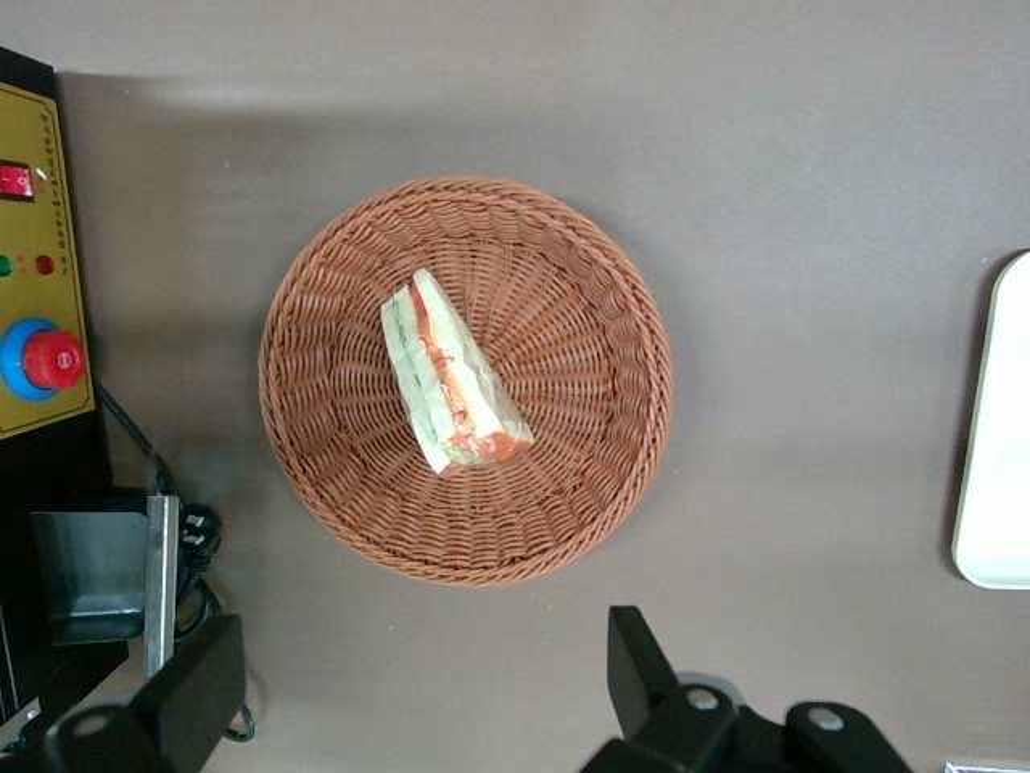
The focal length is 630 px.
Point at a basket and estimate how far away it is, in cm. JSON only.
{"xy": [622, 292], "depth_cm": 41.8}
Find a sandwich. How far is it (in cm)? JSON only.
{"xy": [449, 379], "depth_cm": 39.0}
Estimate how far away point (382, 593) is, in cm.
53.7
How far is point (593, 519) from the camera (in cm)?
45.7
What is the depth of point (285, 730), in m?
0.575
